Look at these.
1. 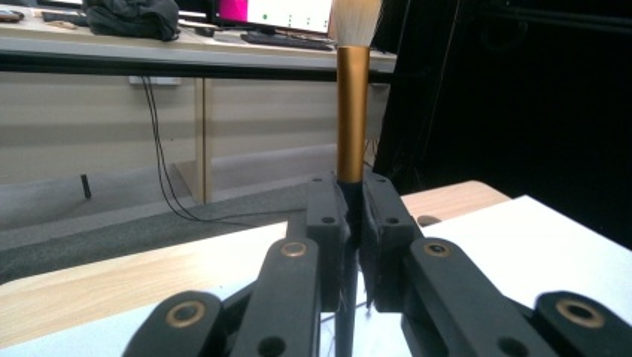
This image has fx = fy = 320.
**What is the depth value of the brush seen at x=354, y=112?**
About 94 mm.

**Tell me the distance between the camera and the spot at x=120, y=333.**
About 267 mm.

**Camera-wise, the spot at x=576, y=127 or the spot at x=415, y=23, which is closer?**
The spot at x=576, y=127.

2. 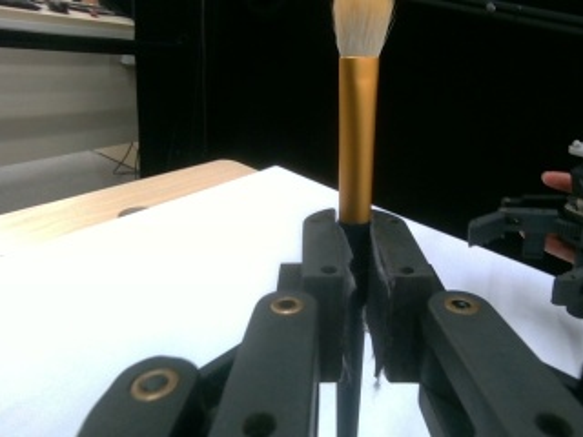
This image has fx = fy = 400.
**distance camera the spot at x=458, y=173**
About 1077 mm.

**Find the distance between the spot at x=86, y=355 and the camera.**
About 266 mm.

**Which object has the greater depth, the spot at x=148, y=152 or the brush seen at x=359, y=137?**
The spot at x=148, y=152.

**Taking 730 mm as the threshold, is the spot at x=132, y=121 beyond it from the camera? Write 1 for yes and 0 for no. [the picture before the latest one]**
1

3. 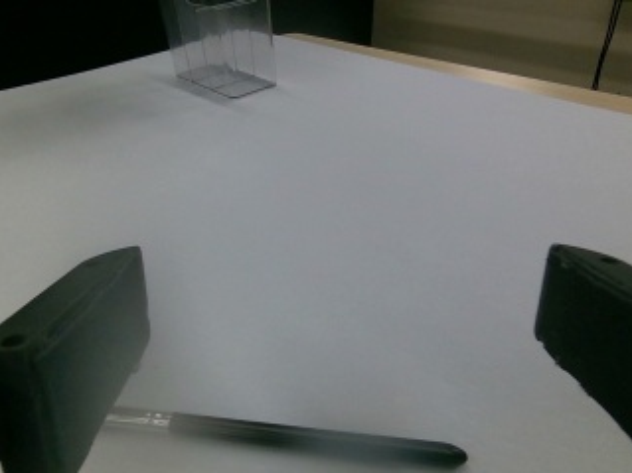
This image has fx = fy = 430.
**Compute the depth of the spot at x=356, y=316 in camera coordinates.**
About 197 mm.

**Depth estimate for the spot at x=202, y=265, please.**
About 233 mm.

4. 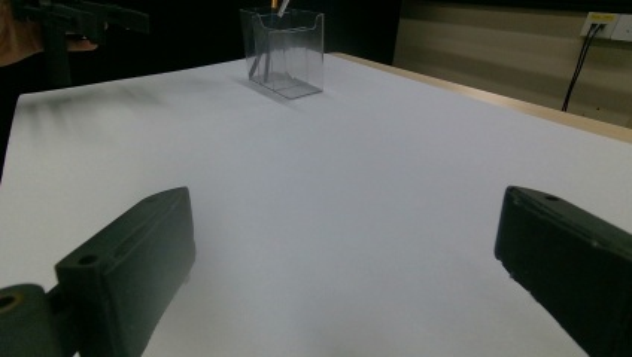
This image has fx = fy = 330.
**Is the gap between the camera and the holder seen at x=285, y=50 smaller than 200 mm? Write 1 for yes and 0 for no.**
0

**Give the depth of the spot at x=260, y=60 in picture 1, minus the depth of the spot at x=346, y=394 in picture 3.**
965 mm.

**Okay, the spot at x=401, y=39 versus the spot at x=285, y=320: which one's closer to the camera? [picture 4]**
The spot at x=285, y=320.

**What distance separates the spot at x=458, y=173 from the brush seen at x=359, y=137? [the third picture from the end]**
About 1088 mm.

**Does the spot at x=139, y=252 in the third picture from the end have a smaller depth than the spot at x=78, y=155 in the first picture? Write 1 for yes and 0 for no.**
1

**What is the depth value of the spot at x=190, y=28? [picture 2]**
About 1311 mm.

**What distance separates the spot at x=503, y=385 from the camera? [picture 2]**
About 51 mm.

